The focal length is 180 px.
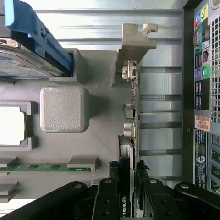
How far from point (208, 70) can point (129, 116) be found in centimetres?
12.0

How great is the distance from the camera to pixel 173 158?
0.842 feet

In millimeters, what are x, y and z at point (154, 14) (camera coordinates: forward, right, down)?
(249, 63, -134)

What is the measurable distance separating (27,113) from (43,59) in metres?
0.13

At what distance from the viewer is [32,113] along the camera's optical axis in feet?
0.80

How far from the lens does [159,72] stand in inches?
9.94

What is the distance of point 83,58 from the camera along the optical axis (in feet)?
0.78

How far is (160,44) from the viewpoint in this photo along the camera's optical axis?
25.1 centimetres

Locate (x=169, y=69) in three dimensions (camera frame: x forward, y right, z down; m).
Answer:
(0.252, 0.085, -0.057)

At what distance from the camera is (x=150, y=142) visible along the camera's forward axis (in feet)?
0.84

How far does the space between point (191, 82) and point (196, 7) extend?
9.5cm

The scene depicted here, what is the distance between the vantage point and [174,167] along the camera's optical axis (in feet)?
0.84

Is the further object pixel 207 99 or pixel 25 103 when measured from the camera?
pixel 25 103

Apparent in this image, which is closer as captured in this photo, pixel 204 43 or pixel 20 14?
pixel 20 14

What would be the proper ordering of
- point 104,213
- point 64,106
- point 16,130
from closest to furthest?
point 104,213
point 64,106
point 16,130

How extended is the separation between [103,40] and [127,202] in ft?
0.67

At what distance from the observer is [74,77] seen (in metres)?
0.21

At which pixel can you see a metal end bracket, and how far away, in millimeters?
[134,42], 108 millimeters
